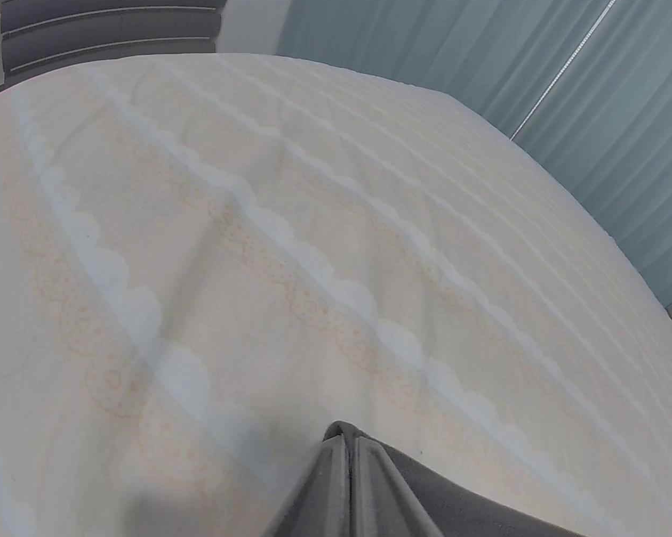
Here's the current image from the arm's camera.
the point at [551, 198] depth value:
53.8 cm
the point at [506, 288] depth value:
19.2 cm
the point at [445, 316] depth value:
14.7 cm
